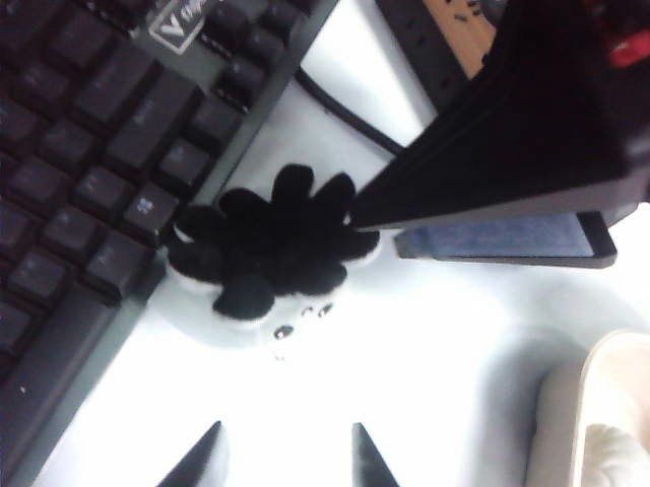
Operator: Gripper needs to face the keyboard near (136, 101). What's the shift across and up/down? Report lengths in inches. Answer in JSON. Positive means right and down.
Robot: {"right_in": -2.8, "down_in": -1.6}
